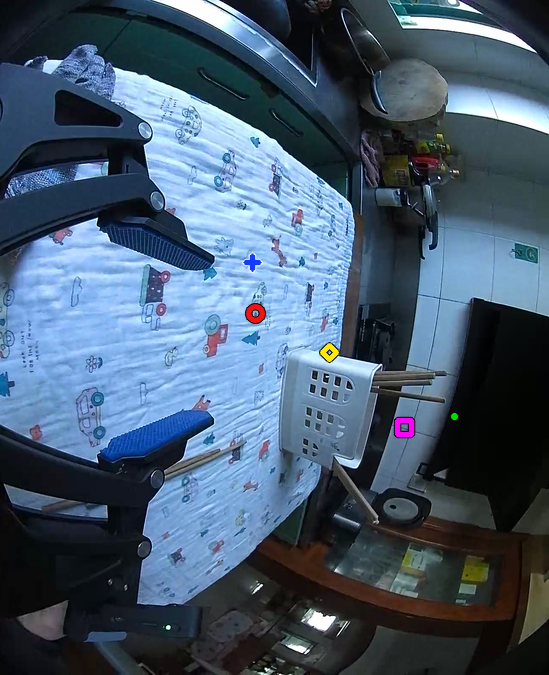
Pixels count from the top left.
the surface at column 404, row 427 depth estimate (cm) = 115.4
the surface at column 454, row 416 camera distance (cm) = 94.2
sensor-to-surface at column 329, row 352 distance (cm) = 56.2
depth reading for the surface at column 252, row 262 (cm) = 30.9
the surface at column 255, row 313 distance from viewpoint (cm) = 33.1
